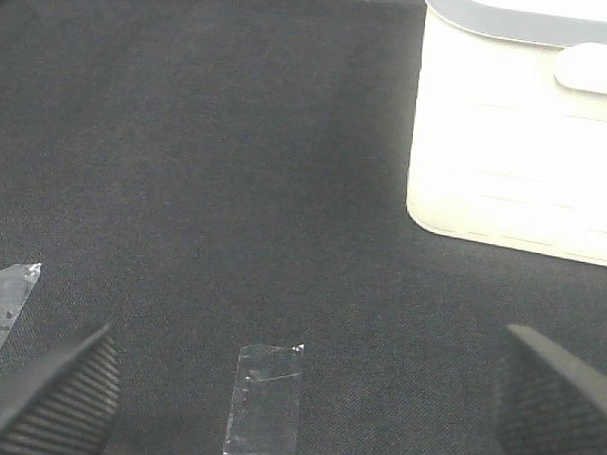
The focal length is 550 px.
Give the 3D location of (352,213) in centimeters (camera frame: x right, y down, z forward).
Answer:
(4.1, -1.2, 46.9)

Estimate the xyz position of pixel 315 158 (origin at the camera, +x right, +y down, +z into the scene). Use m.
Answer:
(0.011, -0.064, 0.512)

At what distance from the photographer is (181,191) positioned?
0.485 m

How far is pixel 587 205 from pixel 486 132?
9.3 cm

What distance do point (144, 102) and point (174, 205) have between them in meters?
0.150

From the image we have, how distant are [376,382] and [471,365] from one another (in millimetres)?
66

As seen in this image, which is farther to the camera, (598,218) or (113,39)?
(113,39)

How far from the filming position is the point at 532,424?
0.104 meters

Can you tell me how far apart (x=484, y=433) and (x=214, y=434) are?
168mm

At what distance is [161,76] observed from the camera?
1.945 feet

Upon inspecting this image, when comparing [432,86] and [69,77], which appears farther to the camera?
[69,77]

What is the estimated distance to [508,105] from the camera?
331mm

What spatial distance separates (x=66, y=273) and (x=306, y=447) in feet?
0.739

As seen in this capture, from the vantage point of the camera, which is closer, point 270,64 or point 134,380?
point 134,380

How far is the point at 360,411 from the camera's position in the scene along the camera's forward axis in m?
0.360

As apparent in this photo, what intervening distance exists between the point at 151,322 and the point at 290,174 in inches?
7.08

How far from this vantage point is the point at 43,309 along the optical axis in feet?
1.340

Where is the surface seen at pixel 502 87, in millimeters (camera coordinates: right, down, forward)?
(115, -81, 323)

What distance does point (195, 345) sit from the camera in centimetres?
39.0

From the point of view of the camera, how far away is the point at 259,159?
511 mm

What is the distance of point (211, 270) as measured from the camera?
0.431m
